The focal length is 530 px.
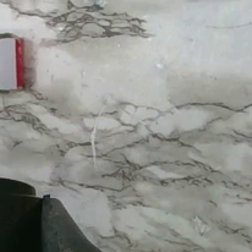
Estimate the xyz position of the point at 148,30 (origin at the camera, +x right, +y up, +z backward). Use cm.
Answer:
(1.2, 5.8, -33.3)

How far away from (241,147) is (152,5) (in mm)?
99

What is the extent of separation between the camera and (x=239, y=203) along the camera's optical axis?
0.32 metres

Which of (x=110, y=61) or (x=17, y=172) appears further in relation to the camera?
(x=17, y=172)

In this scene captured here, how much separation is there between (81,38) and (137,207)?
4.46 inches

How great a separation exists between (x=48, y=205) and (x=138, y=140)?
20.7 centimetres

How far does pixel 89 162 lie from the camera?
346 mm

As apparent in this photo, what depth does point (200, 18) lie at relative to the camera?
12.74 inches

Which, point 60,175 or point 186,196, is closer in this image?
point 186,196

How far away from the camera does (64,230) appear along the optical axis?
11.2 centimetres

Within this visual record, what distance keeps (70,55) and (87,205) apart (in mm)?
99

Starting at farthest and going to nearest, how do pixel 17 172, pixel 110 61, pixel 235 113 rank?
pixel 17 172 → pixel 110 61 → pixel 235 113

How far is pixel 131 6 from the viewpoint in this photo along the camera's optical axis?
0.34 m

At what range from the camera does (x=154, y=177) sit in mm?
333

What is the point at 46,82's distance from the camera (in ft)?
1.17

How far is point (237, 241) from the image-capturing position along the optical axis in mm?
319

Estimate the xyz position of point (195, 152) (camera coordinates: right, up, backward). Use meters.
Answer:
(0.038, -0.015, -0.325)

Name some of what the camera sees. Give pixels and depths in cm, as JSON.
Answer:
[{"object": "marble table", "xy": [172, 149], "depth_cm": 33.0}]
